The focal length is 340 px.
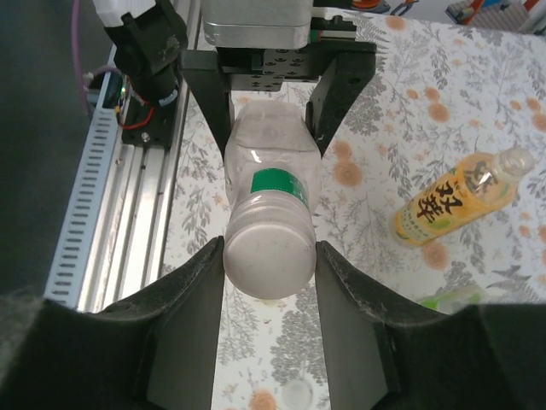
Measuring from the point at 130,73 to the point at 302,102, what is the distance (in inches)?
10.42

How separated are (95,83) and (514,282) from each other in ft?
2.293

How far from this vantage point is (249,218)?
5.52 inches

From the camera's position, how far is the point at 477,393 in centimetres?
3.7

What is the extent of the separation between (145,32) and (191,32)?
22.0cm

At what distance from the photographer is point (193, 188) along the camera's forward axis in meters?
0.476

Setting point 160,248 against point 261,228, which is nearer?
point 261,228

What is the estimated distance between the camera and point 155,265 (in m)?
0.430

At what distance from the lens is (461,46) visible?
2.171ft

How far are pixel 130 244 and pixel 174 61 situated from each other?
0.264 meters

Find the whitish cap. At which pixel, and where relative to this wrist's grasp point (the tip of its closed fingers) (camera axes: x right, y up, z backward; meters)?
[267, 260], offset (-0.001, -0.005, 0.010)

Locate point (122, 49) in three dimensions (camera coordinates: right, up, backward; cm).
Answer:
(-18.7, 18.9, -41.0)

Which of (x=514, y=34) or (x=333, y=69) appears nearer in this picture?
(x=333, y=69)

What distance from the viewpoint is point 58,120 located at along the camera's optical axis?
490 mm

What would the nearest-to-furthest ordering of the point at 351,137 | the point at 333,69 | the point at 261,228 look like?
1. the point at 261,228
2. the point at 333,69
3. the point at 351,137

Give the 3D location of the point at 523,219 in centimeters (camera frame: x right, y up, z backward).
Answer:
(39.4, -2.6, -52.6)

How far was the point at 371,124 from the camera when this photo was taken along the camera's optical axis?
0.559 metres

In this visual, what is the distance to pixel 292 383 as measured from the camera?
1.305ft
